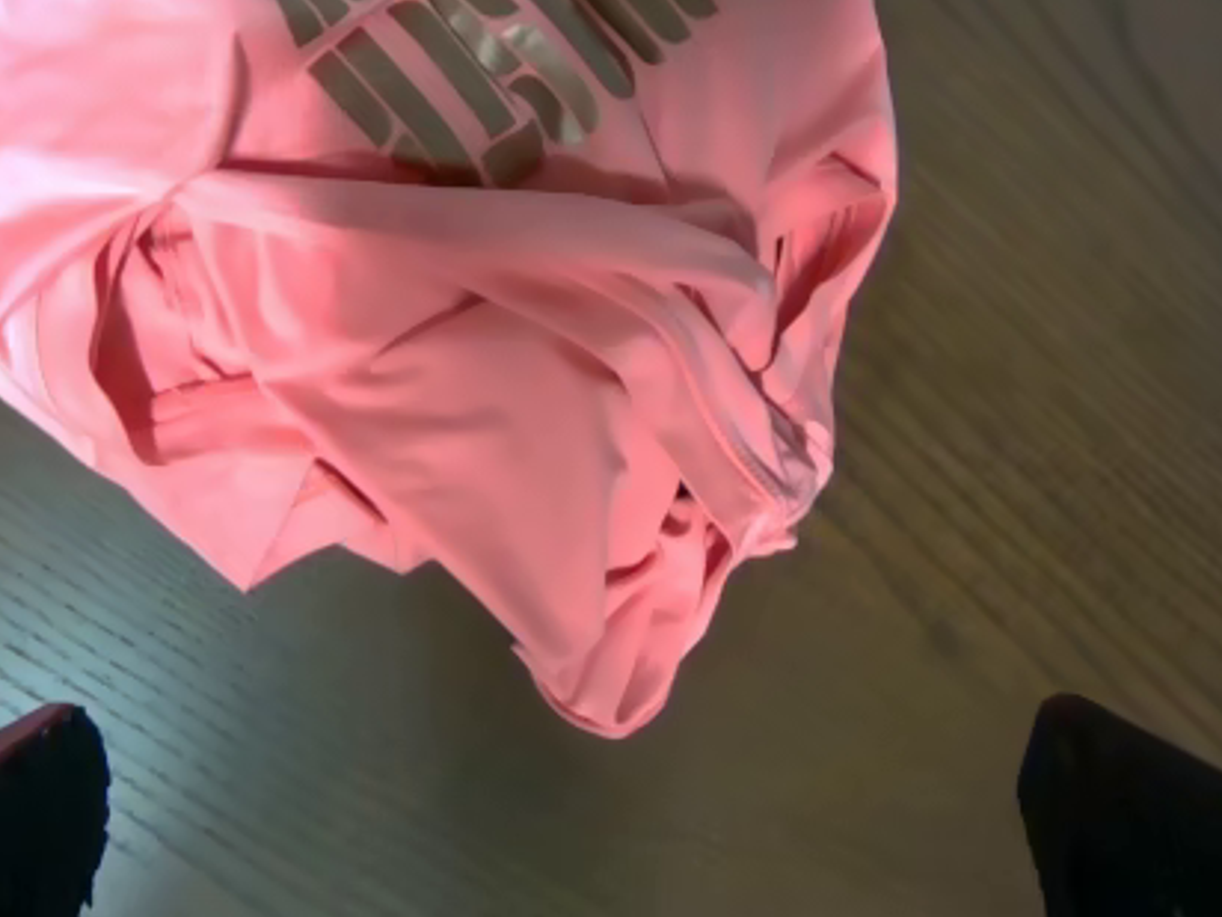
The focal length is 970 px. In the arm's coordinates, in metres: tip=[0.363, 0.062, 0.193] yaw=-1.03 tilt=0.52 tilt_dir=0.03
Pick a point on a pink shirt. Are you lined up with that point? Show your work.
Pink shirt: at (375, 173)
Going straight down, the gripper lands at: (363, 523)
Gap right in the image ≈ 0.000 m
Gap up in the image ≈ 0.093 m
Image right, in the arm's axes = (cos(yaw), sin(yaw)) = (cos(-1.03), sin(-1.03)) = (0.515, -0.857)
Image up, in the arm's axes = (-sin(yaw), cos(yaw)) = (0.857, 0.515)
Move = gap right · image right + gap up · image up = 0.000 · (0.515, -0.857) + 0.093 · (0.857, 0.515) = (0.080, 0.048) m
New position = tip + move = (0.363, 0.062) + (0.080, 0.048) = (0.443, 0.110) m
Length of the move = √(0.080² + 0.048²) = 0.093 m
Lined up (within 0.02 m)? 0.093 ≥ 0.02, so no
